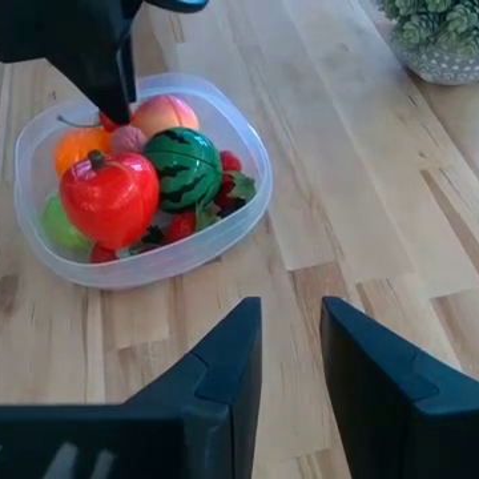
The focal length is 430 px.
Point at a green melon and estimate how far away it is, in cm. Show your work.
Pixel: (181, 152)
Opposite edges: (174, 129), (196, 205)
Apparent span = sqrt((196 - 174)^2 + (205 - 129)^2) = 79 px
Actual span ≈ 5.5 cm
Distance = focal length * actual span / apparent span = 430 * 5.5 / 79 = 29.9 cm
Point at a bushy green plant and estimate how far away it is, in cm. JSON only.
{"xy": [474, 27], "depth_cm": 34.7}
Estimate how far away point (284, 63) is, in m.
0.45
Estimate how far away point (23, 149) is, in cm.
31.2
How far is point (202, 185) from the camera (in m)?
0.29
